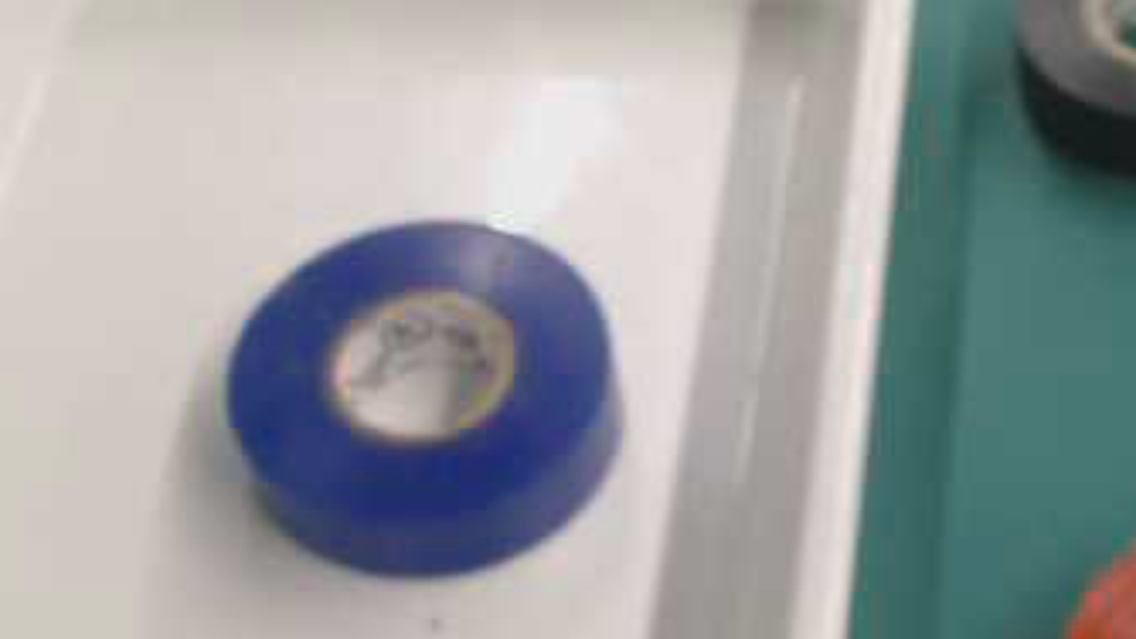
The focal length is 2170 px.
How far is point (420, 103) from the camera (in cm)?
49.2
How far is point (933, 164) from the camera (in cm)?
47.8
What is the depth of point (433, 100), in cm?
49.3
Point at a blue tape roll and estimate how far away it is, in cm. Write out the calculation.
Pixel: (423, 389)
Endpoints: (236, 429), (609, 370)
Span in pixels = sqrt((609 - 236)**2 + (429 - 370)**2) = 378 px
Physical span ~ 7.3 cm
Depth = focal length * physical span / span in pixels = 2170 * 7.3 / 378 = 41.9 cm
